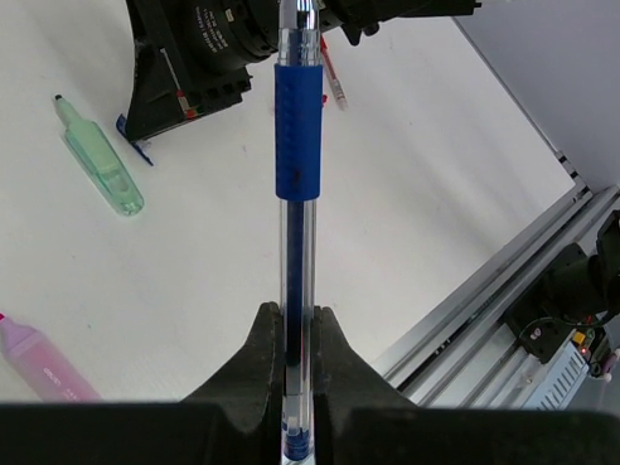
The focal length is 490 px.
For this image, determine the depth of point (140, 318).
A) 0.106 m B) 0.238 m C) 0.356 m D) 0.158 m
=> C)
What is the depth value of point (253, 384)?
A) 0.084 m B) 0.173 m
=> A)
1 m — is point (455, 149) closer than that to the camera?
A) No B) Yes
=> B)
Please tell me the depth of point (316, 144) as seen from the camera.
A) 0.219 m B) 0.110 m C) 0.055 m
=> B)
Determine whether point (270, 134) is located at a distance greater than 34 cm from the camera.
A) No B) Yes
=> B)
